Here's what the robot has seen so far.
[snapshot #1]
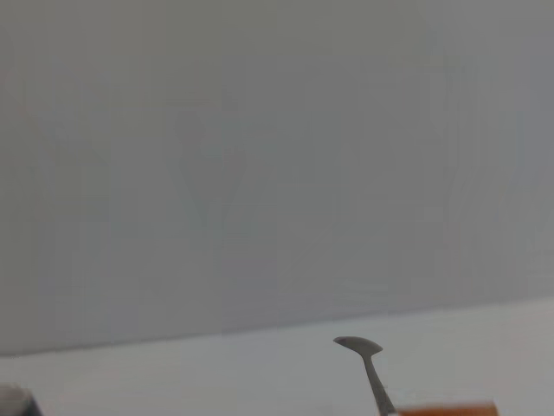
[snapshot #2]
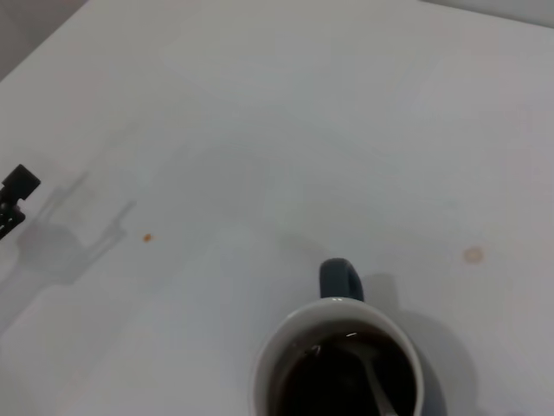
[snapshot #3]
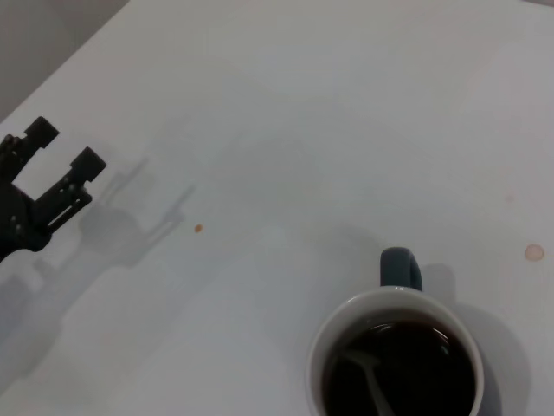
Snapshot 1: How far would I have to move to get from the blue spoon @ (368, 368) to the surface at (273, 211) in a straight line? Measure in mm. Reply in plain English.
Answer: approx 176 millimeters
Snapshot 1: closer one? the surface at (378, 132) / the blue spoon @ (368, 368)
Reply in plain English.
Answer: I'd say the blue spoon @ (368, 368).
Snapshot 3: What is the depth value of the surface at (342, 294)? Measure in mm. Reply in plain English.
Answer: Roughly 345 millimeters from the viewpoint.
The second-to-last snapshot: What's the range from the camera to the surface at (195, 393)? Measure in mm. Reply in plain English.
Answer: It's 332 millimeters away.
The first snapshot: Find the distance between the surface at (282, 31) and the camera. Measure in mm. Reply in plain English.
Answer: Close to 458 millimeters.
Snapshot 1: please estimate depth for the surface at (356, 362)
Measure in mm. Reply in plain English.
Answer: It's about 421 millimeters away.
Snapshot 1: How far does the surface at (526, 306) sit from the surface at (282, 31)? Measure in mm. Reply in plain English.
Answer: I'd say 322 millimeters.
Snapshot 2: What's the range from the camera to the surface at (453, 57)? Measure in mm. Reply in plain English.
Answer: 417 millimeters, roughly.
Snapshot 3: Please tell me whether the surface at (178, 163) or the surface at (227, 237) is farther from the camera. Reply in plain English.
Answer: The surface at (178, 163) is deeper.
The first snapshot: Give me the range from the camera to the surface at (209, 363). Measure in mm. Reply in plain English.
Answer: The camera is 475 millimeters from the surface at (209, 363).
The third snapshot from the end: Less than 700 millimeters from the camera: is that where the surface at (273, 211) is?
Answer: Yes
